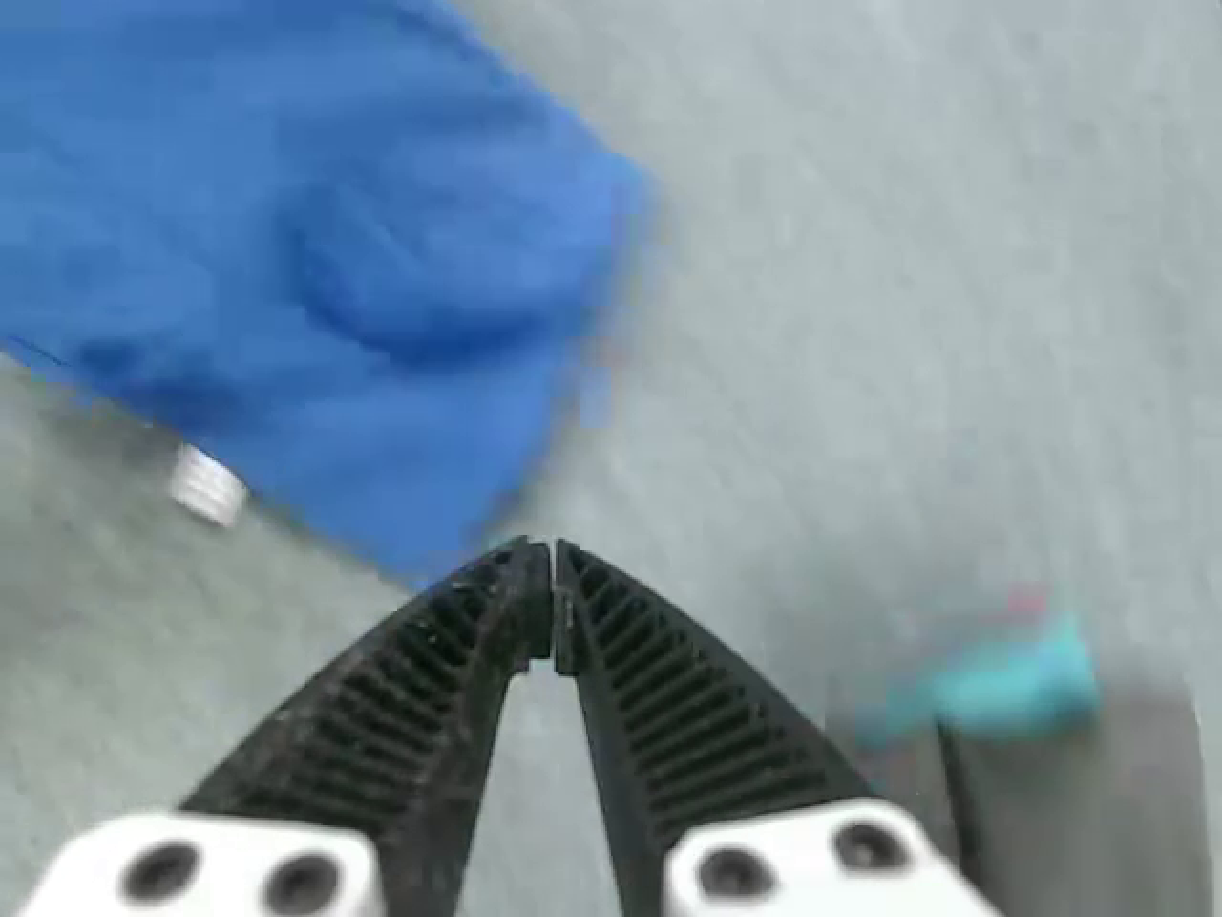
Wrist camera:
1. What is the real-world size of the white tag at its longest? A rough figure will do.
2 centimetres.
2. Does the white tag fit in 3.4 centimetres of space side to side?
(A) No
(B) Yes
B
3. the depth at the white tag?
(A) 15 centimetres
(B) 25 centimetres
(C) 64 centimetres
(D) 40 centimetres
B
4. Find the depth of the folded blue shirt.
(A) 14 centimetres
(B) 44 centimetres
(C) 25 centimetres
C
